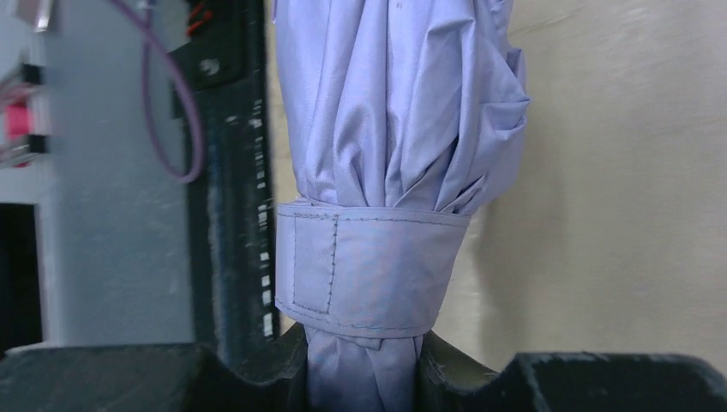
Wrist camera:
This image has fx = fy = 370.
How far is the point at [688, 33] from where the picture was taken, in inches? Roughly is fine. 6 in
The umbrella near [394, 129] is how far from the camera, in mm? 87 mm
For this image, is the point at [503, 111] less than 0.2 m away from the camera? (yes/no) yes
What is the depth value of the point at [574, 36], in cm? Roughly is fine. 18 cm
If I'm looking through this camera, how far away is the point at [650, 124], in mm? 162 mm
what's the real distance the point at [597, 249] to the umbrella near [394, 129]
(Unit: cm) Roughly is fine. 14 cm
